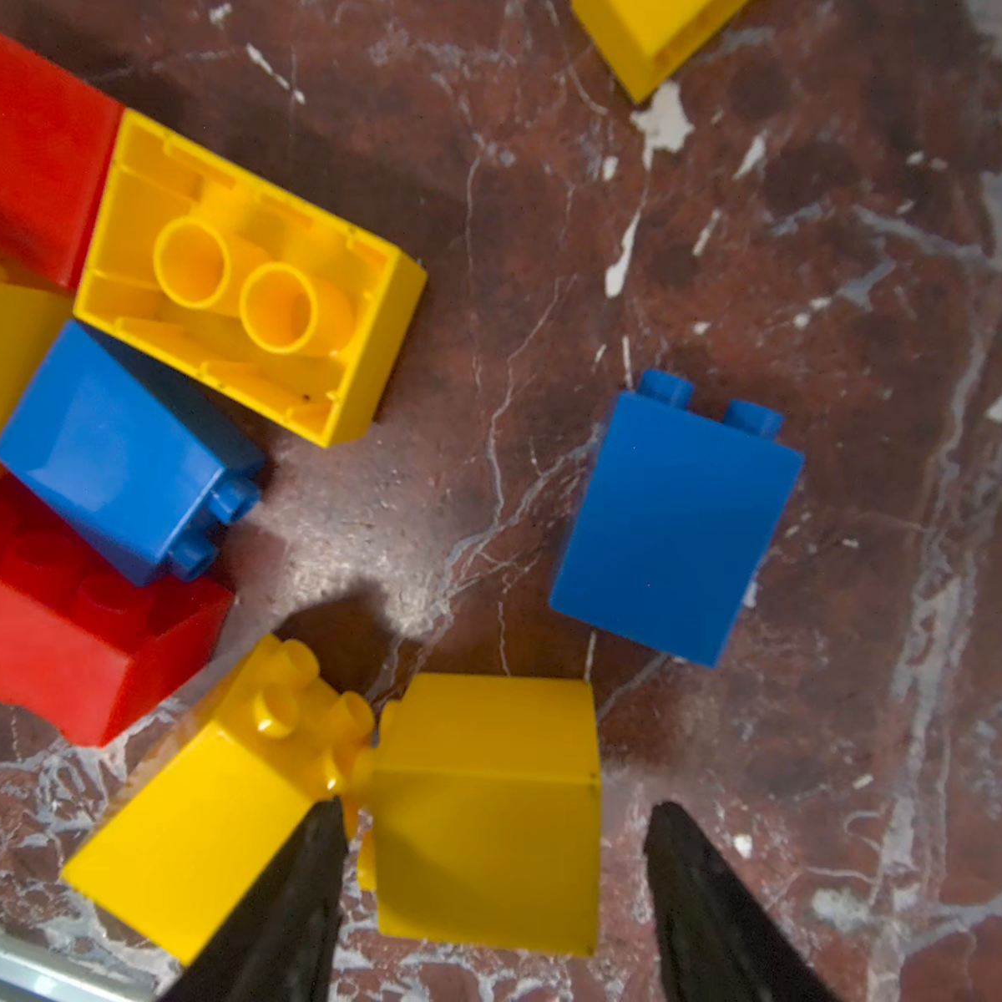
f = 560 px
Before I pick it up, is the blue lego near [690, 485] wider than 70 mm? No
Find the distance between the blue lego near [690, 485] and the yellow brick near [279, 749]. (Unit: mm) About 83 mm
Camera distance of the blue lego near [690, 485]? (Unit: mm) About 95 mm
